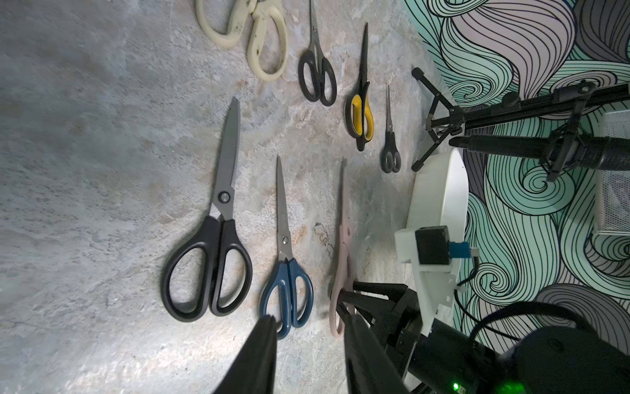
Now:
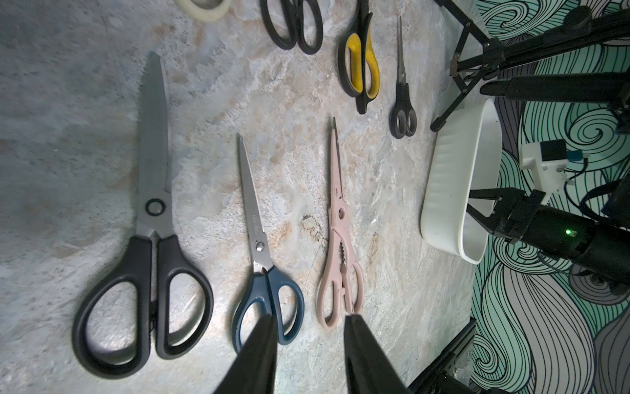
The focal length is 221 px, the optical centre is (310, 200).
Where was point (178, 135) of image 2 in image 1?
[241, 151]
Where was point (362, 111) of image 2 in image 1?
[361, 149]
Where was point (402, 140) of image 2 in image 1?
[390, 174]
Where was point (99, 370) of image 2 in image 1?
[175, 312]
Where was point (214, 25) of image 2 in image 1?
[269, 83]
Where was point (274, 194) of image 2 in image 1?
[297, 202]
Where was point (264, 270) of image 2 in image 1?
[286, 260]
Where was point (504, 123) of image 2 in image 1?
[470, 170]
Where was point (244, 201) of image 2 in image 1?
[277, 204]
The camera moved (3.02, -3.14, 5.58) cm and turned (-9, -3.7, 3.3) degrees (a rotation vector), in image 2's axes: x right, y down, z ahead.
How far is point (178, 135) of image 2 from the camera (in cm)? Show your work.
In image 1: (241, 151)
Lens distortion: small
With the camera's turn undone = (241, 151) rotated by (9, 3.7, -3.3) degrees = (250, 118)
Disparity in x = 250 - 178 = 72 px
Pixels from centre = 250 - 310 = -60 px
Depth = (focal length * move right - pixels from centre * move ahead) / disparity = (221 * 3.02 - (-60) * 5.58) / 72 = (667.42 - (-334.8)) / 72 = 1002.22 / 72 = 13.9 cm
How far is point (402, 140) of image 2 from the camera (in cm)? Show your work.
In image 1: (390, 174)
Lens distortion: small
With the camera's turn undone = (390, 174) rotated by (9, 3.7, -3.3) degrees = (407, 131)
Disparity in y = 131 - 140 = -9 px, too small to triangulate
Depth: about 31.5 cm
